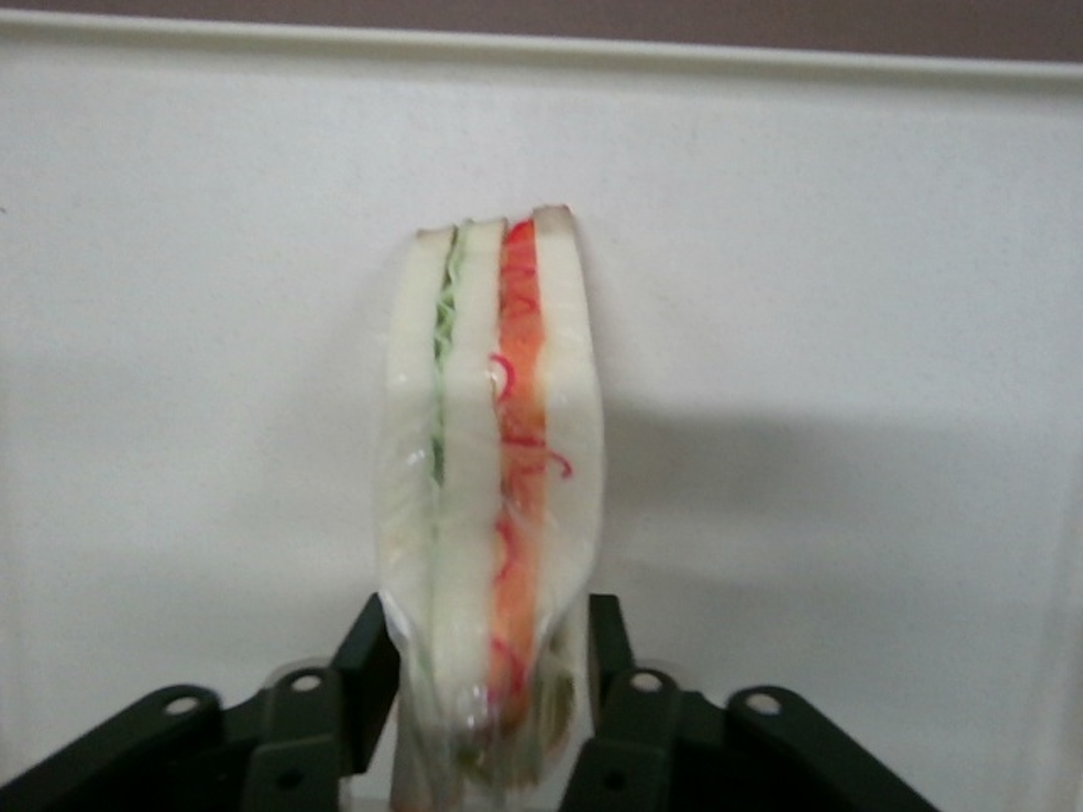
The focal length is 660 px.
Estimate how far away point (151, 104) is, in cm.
19.0
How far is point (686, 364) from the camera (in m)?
0.20
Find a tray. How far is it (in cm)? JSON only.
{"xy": [846, 256], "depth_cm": 19.3}
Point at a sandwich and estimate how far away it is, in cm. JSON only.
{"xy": [489, 440], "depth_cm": 13.8}
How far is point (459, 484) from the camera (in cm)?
13.5
